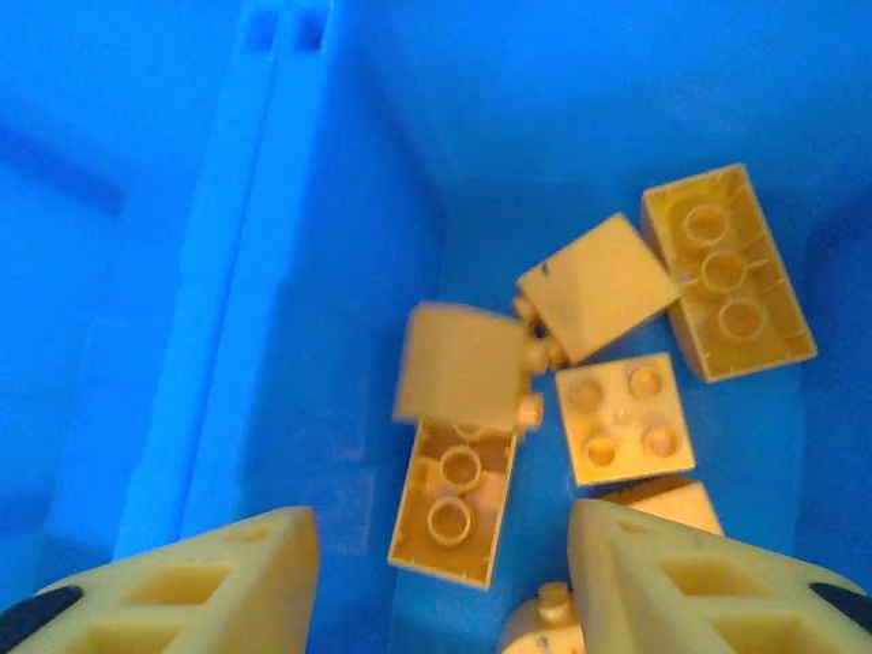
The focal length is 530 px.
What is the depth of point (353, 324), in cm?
13.0
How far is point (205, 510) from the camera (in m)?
0.090
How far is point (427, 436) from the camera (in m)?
0.159
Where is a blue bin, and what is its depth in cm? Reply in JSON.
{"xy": [200, 337], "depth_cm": 9.7}
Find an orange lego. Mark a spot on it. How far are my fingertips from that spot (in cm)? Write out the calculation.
Where the fingertips would meet: at (443, 529), depth ≈ 9.3 cm
Orange lego: at (737, 319), depth ≈ 15.9 cm
Ahead = object depth - fingertip depth = 15.9 - 9.3 = 6.6 cm
Right of the fingertips ≈ 8.9 cm
Down from the fingertips ≈ -3.8 cm
Distance = √(ahead² + right² + down²) = √(6.6² + 8.9² + (-3.8)²) = 11.7 cm
